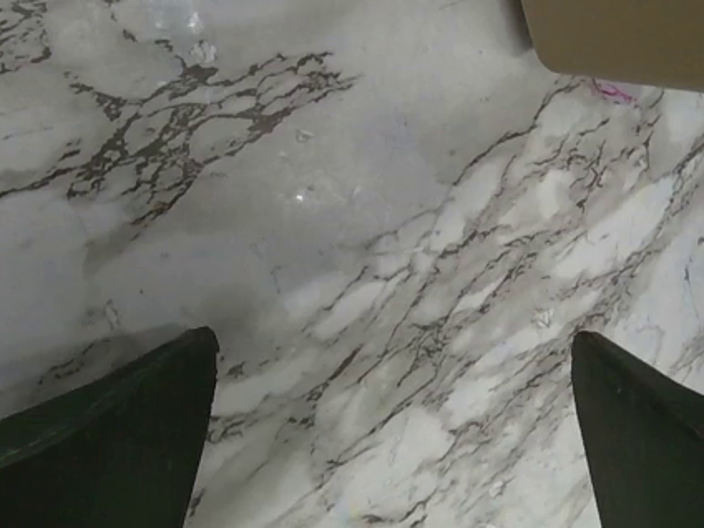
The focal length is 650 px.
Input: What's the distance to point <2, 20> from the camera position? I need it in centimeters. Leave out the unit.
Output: 12.2
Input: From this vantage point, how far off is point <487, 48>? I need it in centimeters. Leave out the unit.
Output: 18.5
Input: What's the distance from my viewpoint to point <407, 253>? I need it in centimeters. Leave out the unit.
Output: 18.8
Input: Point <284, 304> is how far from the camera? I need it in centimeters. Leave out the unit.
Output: 17.1
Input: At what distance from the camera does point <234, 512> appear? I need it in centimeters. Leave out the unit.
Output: 17.9
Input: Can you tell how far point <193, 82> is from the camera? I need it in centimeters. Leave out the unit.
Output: 14.3
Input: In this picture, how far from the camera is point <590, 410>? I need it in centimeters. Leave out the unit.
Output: 13.0
